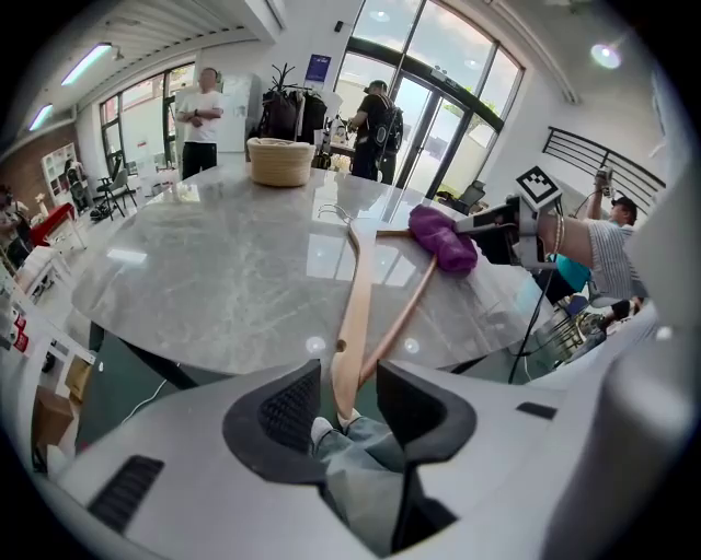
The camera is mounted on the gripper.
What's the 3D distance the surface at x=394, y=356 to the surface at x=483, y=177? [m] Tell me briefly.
About 4.62 meters.
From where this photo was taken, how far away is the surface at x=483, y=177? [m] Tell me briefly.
2.72 meters from the camera.
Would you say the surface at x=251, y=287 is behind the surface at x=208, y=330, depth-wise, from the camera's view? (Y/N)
Y
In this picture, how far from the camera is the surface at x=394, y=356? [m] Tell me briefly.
Maybe 0.13 meters.
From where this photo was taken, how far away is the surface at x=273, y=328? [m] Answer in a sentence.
Its depth is about 0.12 meters.
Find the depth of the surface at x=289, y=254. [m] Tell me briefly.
Looks like 0.19 meters.
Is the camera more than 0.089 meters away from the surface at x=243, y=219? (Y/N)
Y
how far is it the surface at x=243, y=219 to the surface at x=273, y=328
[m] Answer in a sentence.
They're about 0.19 meters apart.
